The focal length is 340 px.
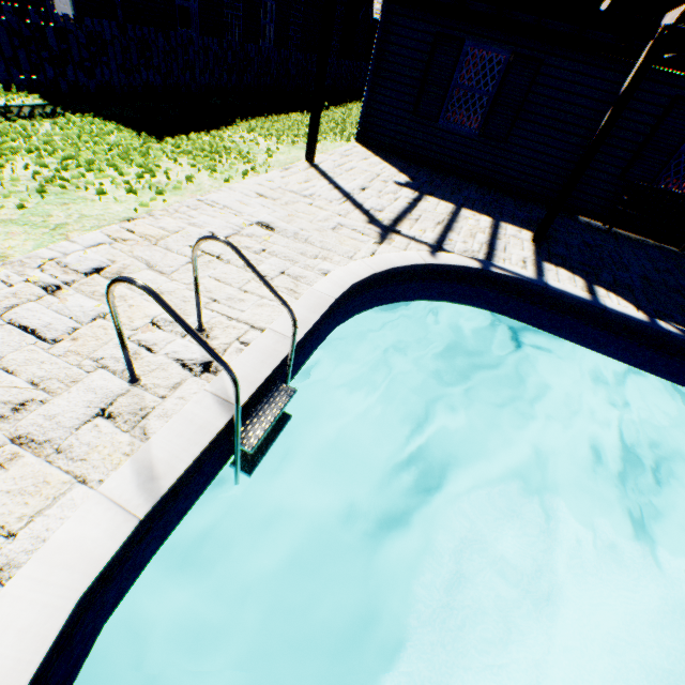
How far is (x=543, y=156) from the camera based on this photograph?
815cm

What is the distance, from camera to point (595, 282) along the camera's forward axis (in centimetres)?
558

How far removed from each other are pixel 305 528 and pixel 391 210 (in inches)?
204

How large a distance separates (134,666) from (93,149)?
651 cm

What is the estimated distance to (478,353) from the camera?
6.05m

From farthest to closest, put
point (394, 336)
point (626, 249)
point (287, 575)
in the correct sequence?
point (626, 249) → point (394, 336) → point (287, 575)

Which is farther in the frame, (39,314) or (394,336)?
(394,336)

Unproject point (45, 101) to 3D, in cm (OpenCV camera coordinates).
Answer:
(-589, -479, 679)

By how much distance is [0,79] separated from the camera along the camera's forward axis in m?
6.05

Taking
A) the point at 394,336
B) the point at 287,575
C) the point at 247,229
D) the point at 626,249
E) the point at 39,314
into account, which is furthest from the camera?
the point at 626,249

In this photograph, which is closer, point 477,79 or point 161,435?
point 161,435

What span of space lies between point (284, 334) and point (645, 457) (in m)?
6.75

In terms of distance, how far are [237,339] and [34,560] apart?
1784 mm

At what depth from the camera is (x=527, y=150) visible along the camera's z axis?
8.20 m

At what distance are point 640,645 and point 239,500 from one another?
513cm

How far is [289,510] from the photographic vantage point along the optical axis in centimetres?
442

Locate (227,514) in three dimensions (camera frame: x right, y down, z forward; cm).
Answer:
(-116, 173, 345)

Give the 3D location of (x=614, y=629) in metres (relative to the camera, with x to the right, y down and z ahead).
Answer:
(3.31, 3.50, 4.17)

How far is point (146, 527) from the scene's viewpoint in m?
1.99

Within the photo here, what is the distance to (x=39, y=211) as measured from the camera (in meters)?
3.88

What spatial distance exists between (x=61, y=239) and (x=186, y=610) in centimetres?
405

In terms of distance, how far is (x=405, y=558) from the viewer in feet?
14.0

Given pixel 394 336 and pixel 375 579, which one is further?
pixel 394 336
